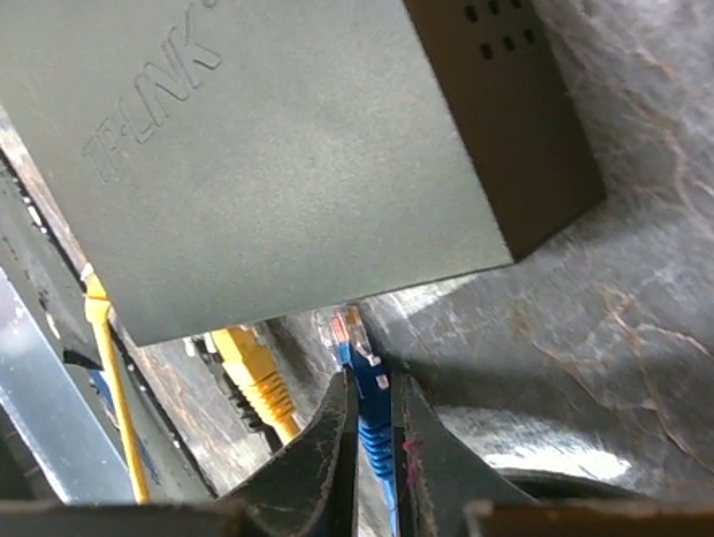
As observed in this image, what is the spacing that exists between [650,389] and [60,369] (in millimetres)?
403

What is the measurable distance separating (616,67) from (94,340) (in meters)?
0.31

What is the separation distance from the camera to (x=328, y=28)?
0.277 feet

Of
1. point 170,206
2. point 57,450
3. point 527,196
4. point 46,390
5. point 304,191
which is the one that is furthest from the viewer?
point 57,450

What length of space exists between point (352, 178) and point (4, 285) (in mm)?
413

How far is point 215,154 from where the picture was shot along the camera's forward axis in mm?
119

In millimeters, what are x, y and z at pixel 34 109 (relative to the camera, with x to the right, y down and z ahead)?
(-86, -43, 175)

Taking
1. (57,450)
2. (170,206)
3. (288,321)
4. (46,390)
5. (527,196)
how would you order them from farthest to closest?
(57,450) → (46,390) → (288,321) → (170,206) → (527,196)

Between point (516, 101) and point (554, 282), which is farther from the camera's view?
point (554, 282)

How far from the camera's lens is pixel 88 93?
5.80 inches

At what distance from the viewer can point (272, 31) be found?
0.09 meters

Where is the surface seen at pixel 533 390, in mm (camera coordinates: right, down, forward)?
(34, 24, 121)

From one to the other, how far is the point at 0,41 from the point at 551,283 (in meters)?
0.15

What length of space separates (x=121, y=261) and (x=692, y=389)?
146 millimetres

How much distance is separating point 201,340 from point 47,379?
339mm

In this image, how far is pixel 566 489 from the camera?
0.398ft

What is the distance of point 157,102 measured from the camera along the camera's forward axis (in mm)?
126

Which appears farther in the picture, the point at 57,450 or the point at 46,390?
the point at 57,450

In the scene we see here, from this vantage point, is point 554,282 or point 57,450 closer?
point 554,282

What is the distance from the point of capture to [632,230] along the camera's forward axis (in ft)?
0.30

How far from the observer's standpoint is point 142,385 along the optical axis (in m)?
0.31

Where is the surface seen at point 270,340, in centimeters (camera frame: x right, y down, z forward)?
(-2.6, 2.2, 19.1)

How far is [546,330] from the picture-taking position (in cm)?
11.2
